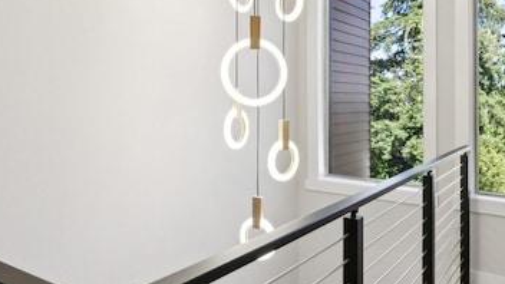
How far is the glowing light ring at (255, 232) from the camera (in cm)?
228.1
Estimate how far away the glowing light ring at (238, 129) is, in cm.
232.0
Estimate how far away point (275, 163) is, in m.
2.352
